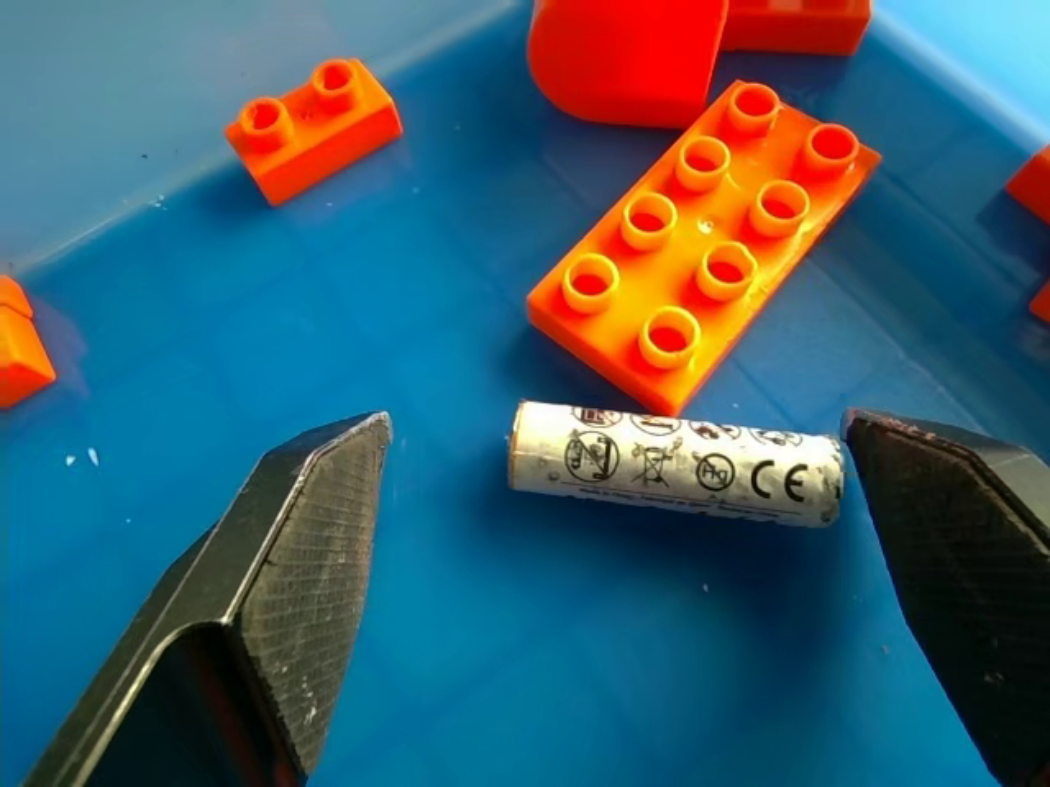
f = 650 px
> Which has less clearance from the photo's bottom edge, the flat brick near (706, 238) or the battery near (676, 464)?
the battery
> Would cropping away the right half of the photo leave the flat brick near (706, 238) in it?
no
